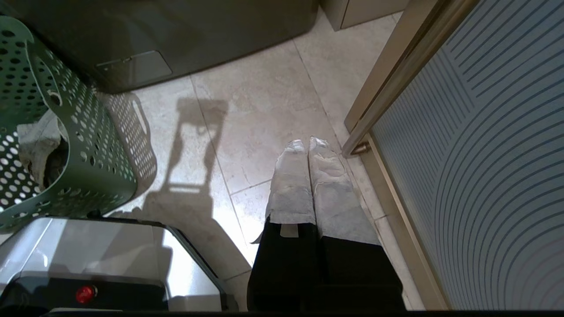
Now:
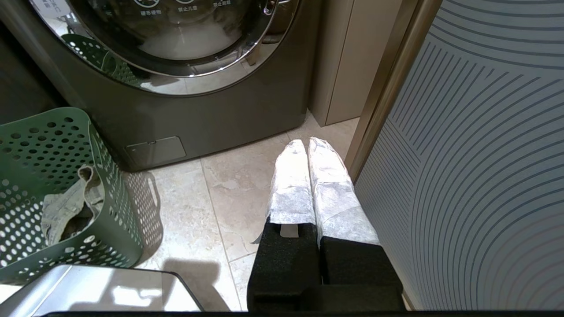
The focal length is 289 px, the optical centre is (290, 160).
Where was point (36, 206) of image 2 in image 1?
[9, 138]
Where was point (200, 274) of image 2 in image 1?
[200, 207]
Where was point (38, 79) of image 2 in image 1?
out of view
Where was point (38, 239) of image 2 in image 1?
[21, 176]
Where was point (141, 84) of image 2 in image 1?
out of view
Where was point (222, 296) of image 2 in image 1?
[225, 229]
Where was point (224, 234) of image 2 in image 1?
[224, 165]
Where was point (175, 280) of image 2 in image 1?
[166, 232]
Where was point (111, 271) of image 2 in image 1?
[96, 224]
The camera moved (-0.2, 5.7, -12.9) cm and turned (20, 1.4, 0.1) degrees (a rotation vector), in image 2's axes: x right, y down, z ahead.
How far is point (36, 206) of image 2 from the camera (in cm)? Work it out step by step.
Match in image 1: (9, 138)
Lens distortion: too large to triangulate
Depth by eye ≈ 76.9 cm
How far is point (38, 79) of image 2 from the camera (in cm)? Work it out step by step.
Match in image 1: out of view, so can't triangulate
Depth by eye ≈ 62.9 cm
